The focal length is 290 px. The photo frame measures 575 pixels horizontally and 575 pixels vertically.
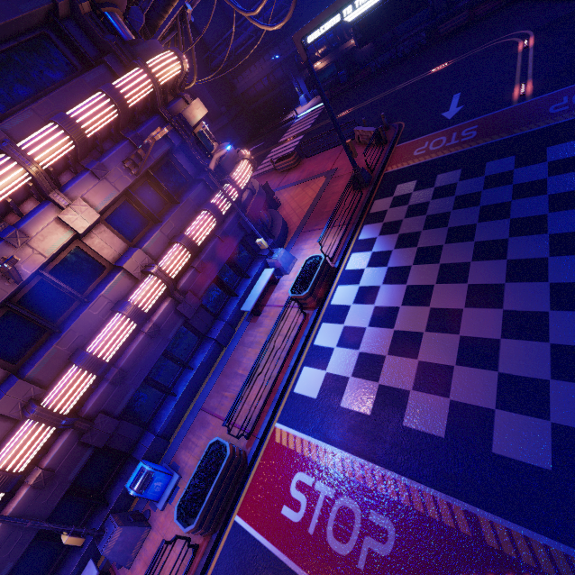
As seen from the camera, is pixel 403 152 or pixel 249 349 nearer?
pixel 249 349

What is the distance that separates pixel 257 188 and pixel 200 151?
3876mm

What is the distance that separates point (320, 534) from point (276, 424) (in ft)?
10.1

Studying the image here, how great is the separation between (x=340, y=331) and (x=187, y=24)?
17.2 meters

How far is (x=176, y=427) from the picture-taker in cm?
1132

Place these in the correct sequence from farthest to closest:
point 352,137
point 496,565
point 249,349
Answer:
point 352,137
point 249,349
point 496,565

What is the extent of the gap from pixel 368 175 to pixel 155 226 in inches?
431

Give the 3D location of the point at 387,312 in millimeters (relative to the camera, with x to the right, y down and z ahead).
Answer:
(3372, 827, 9689)

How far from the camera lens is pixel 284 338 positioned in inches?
413

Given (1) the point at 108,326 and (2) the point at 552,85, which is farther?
(2) the point at 552,85

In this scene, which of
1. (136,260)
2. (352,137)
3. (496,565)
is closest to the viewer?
(496,565)

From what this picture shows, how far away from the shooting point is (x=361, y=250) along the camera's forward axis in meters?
12.5

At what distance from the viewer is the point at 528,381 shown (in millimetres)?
6448

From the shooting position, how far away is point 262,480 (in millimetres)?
8300

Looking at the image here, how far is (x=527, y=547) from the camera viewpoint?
4988 mm

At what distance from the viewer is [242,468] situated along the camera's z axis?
28.5 ft

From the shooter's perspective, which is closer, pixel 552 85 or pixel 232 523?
pixel 232 523

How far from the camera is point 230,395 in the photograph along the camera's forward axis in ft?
35.8

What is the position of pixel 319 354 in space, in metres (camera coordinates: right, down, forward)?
(1.12, 2.35, 10.11)

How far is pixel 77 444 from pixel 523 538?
11.4 metres

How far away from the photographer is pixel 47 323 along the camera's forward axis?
881 cm

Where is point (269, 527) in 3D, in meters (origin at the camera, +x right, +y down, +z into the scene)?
(-0.48, 6.17, 7.42)

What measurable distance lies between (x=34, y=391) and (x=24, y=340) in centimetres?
161
